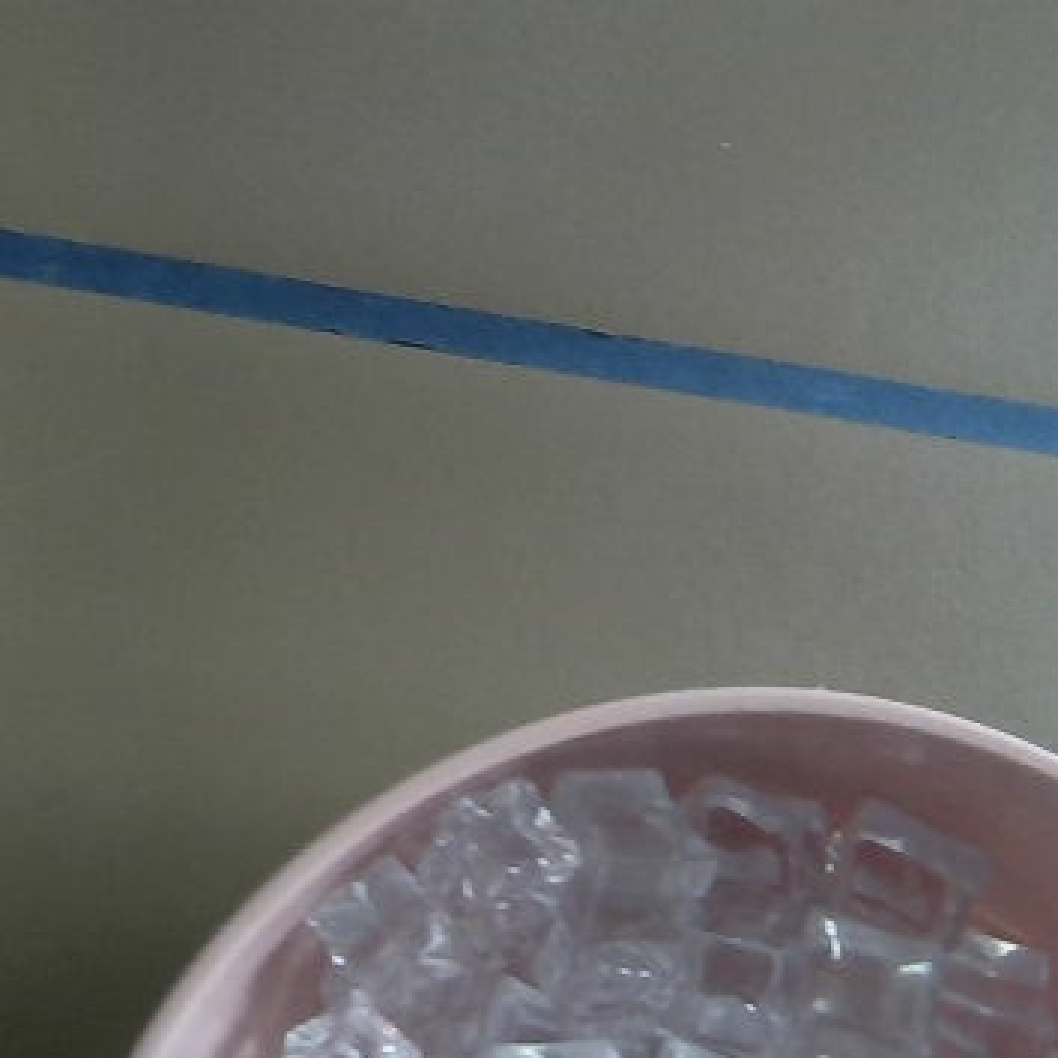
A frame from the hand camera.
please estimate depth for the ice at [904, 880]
24.1 cm
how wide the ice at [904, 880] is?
2.6 cm
